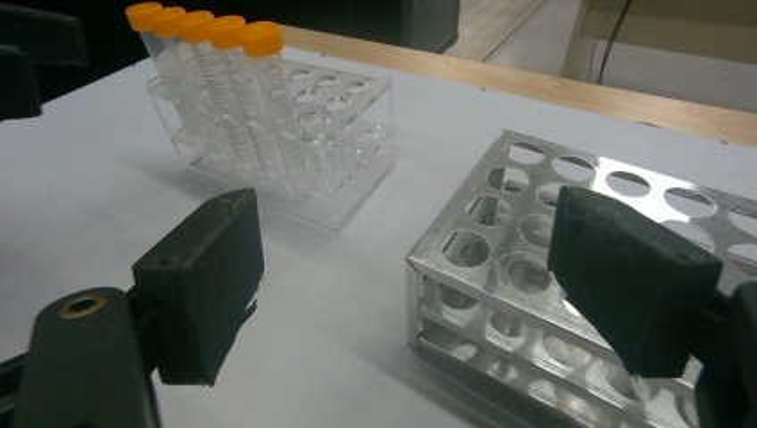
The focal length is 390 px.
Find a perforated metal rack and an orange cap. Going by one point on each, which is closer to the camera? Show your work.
Perforated metal rack: pixel (482, 325), depth ≈ 15.7 cm
Orange cap: pixel (261, 34), depth ≈ 19.6 cm
Comparison: 15.7 < 19.6
Closer to the camera: perforated metal rack
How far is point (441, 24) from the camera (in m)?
1.76
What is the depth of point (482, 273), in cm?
14.2
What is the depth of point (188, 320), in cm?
6.8
